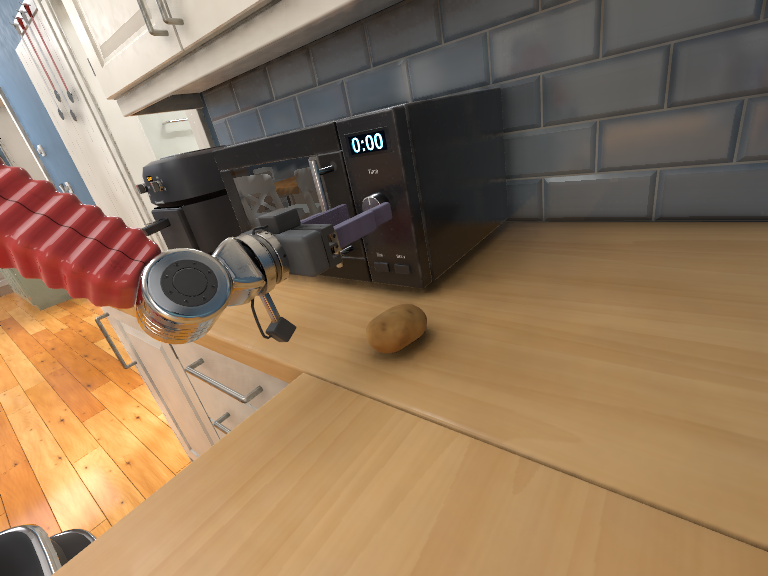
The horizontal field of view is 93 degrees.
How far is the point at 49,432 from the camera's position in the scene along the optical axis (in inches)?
80.08

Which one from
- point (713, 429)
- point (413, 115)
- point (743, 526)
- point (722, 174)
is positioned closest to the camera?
point (743, 526)

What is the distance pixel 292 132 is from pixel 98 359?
3.021m

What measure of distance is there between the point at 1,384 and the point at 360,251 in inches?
138.71

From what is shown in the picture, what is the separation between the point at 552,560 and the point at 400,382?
0.218 meters

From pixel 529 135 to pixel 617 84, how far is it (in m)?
0.165

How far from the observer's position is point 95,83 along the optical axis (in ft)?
6.277

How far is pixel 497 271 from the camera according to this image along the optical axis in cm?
64.2

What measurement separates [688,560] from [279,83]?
4.207 ft

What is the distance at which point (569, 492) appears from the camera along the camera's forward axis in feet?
0.896

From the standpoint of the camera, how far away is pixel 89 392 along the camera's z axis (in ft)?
7.679

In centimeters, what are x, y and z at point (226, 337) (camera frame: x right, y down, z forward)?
(-26.5, 8.3, 61.7)

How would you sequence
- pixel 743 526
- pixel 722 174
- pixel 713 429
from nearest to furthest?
pixel 743 526, pixel 713 429, pixel 722 174

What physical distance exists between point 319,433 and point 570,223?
2.242 ft

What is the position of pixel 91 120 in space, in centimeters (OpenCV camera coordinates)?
(-160.5, -91.9, 201.2)

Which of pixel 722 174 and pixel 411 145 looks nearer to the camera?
pixel 411 145

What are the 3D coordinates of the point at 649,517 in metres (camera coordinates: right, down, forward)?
(0.179, 0.155, 0.248)

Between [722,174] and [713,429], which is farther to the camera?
[722,174]

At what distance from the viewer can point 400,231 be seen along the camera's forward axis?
1.888ft

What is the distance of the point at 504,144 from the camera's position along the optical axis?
800 millimetres

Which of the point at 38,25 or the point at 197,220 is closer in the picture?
the point at 197,220

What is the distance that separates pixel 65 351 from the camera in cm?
301.0

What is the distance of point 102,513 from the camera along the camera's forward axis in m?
1.467
